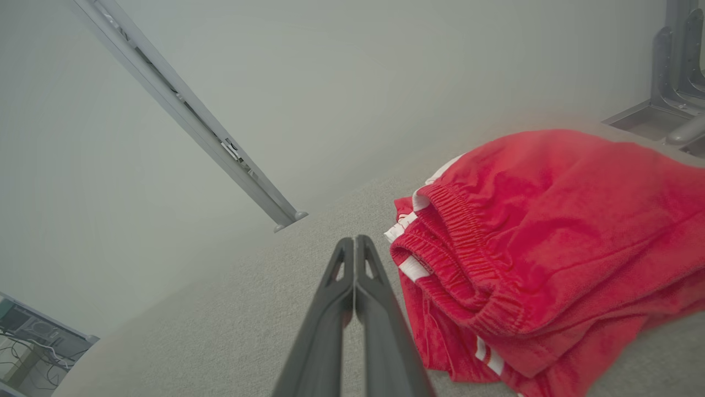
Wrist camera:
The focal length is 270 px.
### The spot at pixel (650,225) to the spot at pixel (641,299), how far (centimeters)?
Around 3.7 centimeters

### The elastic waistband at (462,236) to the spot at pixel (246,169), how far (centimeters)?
Around 68.2 centimeters

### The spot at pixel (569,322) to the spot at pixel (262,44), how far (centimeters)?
Around 69.7 centimeters

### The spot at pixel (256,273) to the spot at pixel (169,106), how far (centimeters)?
Around 50.5 centimeters

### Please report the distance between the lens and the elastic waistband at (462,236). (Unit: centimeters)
Around 16.5 centimeters

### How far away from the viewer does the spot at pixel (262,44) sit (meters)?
Around 0.587 meters

